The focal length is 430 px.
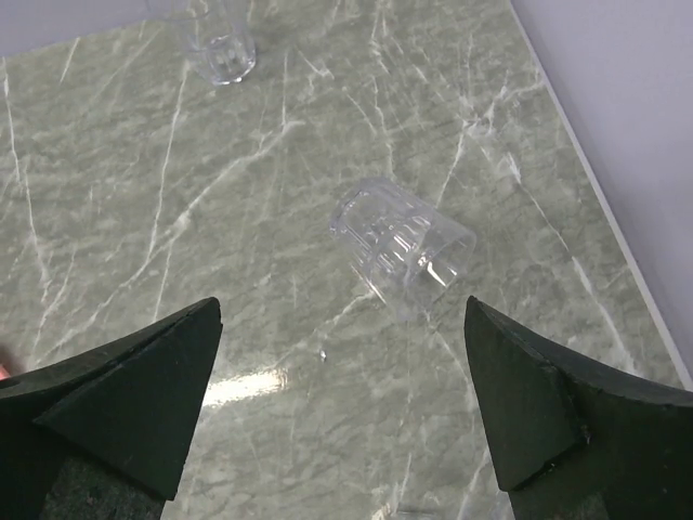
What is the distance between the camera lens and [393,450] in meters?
0.320

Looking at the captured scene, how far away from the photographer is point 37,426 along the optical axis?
6.6 cm

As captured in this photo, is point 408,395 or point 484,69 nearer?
point 408,395

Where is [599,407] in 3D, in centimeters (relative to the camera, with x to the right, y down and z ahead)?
(3.9, 2.4, 6.7)

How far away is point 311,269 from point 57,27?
1.395ft

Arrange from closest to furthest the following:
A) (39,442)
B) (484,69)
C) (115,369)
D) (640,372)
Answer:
(39,442), (115,369), (640,372), (484,69)

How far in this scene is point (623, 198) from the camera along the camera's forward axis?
37.8 cm

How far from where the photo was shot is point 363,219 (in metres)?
0.380

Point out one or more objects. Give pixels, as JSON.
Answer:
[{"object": "tipped glass", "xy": [403, 252]}]

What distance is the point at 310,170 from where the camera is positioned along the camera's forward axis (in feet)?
1.326

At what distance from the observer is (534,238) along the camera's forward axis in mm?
361

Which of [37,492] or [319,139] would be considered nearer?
[37,492]

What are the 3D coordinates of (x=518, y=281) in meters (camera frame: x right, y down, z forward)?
(0.135, 0.019, 0.351)

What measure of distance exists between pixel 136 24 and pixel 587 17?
47.8 cm

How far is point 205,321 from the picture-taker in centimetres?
13.6

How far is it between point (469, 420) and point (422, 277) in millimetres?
117

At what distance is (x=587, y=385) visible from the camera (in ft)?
0.240

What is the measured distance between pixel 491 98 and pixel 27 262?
0.474 m
